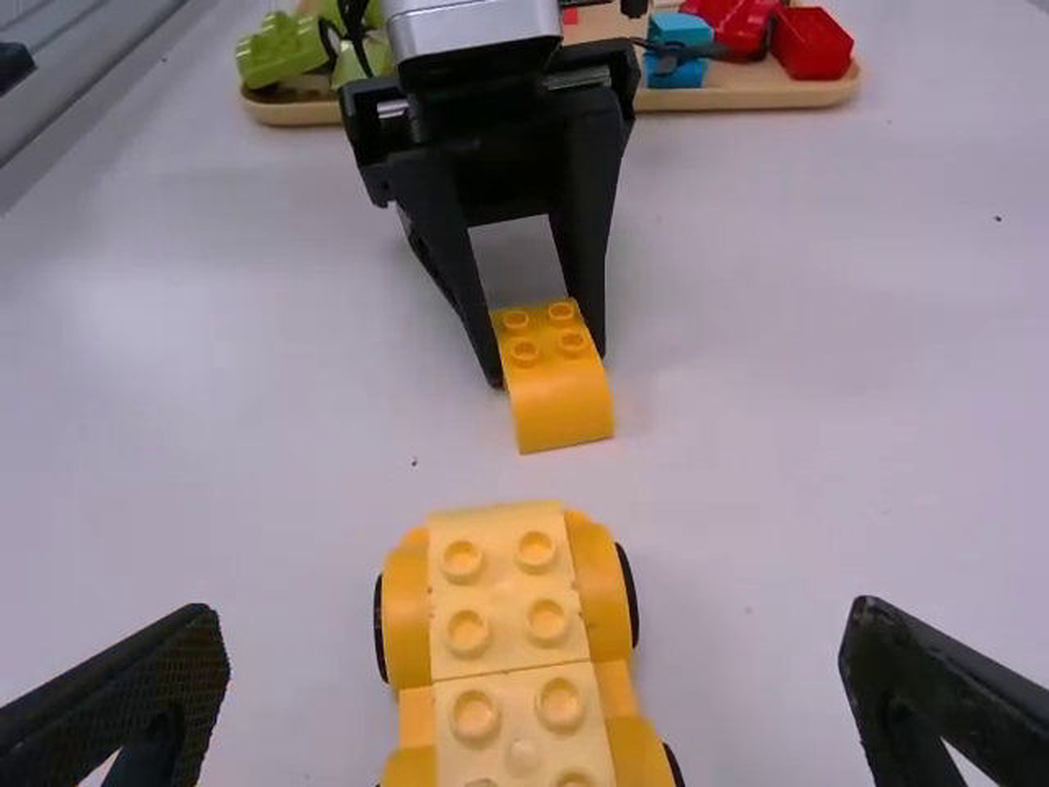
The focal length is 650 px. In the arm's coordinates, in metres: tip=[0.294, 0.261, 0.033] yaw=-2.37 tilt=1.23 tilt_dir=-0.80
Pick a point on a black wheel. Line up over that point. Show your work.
Black wheel: at (635, 618)
Spot straight below the gripper: (534, 716)
Offset right in the image ≈ 0.024 m
Offset up in the image ≈ 0.029 m
Image right, in the arm's axes = (cos(yaw), sin(yaw)) = (cos(-2.37), sin(-2.37)) = (-0.717, -0.697)
Image up, in the arm's axes = (-sin(yaw), cos(yaw)) = (0.697, -0.717)
Move = offset right × image right + offset up × image up = 0.024 × (-0.717, -0.697) + 0.029 × (0.697, -0.717) = (0.003, -0.038) m
New position = tip + move = (0.294, 0.261) + (0.003, -0.038) = (0.297, 0.223) m
Length of the move = √(0.003² + (-0.038)²) = 0.038 m
Lined up before moving (within 0.02 m)? 0.038 ≥ 0.02, so no
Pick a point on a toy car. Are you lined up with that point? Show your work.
Toy car: at (508, 627)
Spot straight below the gripper: (534, 716)
Offset right in the image ≈ -0.005 m
Offset up in the image ≈ 0.018 m
Image right, in the arm's axes = (cos(yaw), sin(yaw)) = (cos(-2.37), sin(-2.37)) = (-0.717, -0.697)
Image up, in the arm's axes = (-sin(yaw), cos(yaw)) = (0.697, -0.717)
Move = offset right × image right + offset up × image up = -0.005 × (-0.717, -0.697) + 0.018 × (0.697, -0.717) = (0.016, -0.009) m
New position = tip + move = (0.294, 0.261) + (0.016, -0.009) = (0.310, 0.252) m
Length of the move = √(0.016² + (-0.009)²) = 0.018 m
Lined up (within 0.02 m)? 0.018 < 0.02, so yes
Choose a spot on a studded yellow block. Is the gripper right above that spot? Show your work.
Studded yellow block: at (554, 377)
Spot straight below the gripper: (534, 716)
Offset right in the image ≈ 0.008 m
Offset up in the image ≈ 0.108 m
Image right, in the arm's axes = (cos(yaw), sin(yaw)) = (cos(-2.37), sin(-2.37)) = (-0.717, -0.697)
Image up, in the arm's axes = (-sin(yaw), cos(yaw)) = (0.697, -0.717)
Move = offset right × image right + offset up × image up = 0.008 × (-0.717, -0.697) + 0.108 × (0.697, -0.717) = (0.070, -0.083) m
New position = tip + move = (0.294, 0.261) + (0.070, -0.083) = (0.364, 0.178) m
Length of the move = √(0.070² + (-0.083)²) = 0.109 m
Lined up (within 0.02 m)? 0.109 ≥ 0.02, so no
